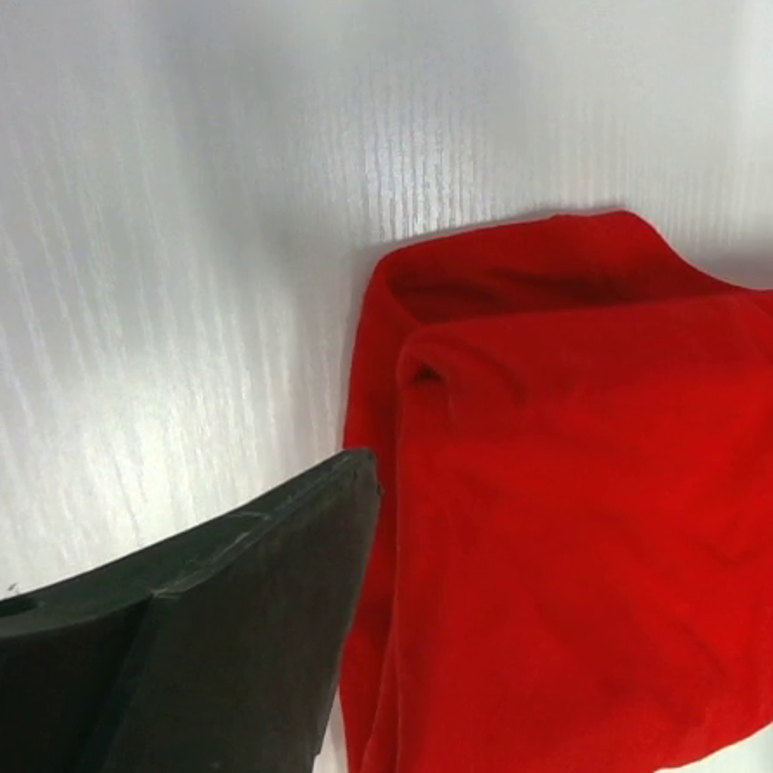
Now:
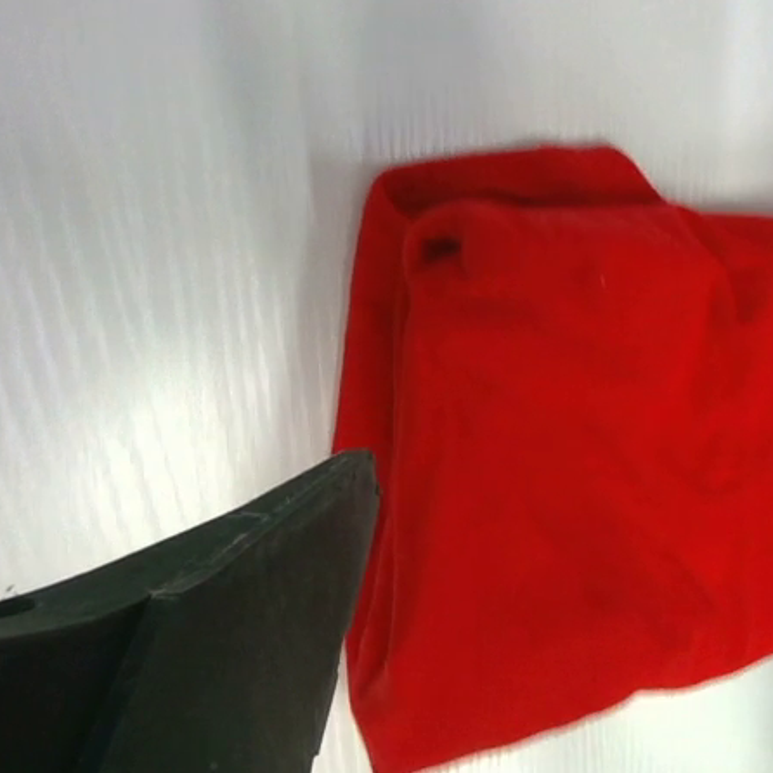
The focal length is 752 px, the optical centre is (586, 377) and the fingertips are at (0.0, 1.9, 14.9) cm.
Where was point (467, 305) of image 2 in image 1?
[465, 416]
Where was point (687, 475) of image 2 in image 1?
[704, 548]
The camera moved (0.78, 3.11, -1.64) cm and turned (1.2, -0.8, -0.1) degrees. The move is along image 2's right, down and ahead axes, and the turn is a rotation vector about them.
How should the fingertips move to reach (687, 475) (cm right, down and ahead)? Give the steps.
In image 1: (704, 548)
Lens distortion: small
Corrected for the turn = (704, 548) rotated by (-1.2, 0.8, 0.1) degrees = (715, 565)
Parallax in y = 565 − 475 = 90 px
Pixels from centre = 565 − 377 = 188 px
Depth = (focal length × move down − pixels from centre × move ahead) ÷ parallax = (752 × 3.11 − 188 × (-1.64)) ÷ 90 = (2338.72 − (-308.32)) ÷ 90 = 2647.04 ÷ 90 = 29.4 cm
Right of the camera = (x − centre x) × depth ÷ focal length = (687 − 586) × 29.4 ÷ 752 = 3.9 cm
Down from the camera = (y − centre y) × depth ÷ focal length = (475 − 377) × 29.4 ÷ 752 = 3.8 cm
From the fingertips = (right, down, depth) − fingertips = (3.9, 3.8, 29.4) − (0.0, 1.9, 14.9) = (3.9, 1.9, 14.5) cm
Between the fingers? no
